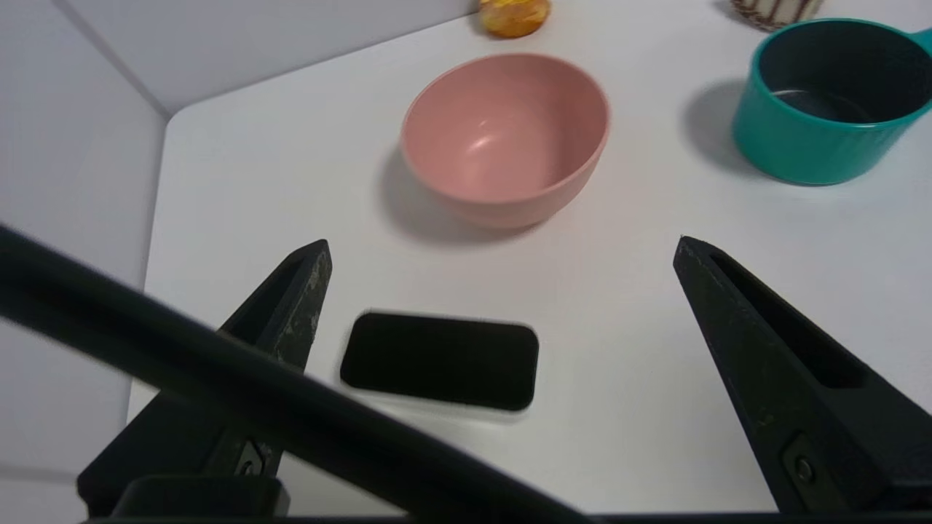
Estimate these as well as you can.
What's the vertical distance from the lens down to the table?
30.7 centimetres.

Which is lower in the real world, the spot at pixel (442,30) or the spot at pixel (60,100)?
The spot at pixel (442,30).

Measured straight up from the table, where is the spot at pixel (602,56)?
0.0 centimetres.

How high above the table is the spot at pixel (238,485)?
24.8 centimetres.

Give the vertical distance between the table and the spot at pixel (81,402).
3.1 centimetres.

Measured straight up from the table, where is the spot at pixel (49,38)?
13.0 centimetres.

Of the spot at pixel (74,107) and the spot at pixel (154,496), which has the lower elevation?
The spot at pixel (74,107).

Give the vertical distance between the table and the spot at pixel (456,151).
2.5 centimetres.

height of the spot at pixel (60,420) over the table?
4.3 centimetres.

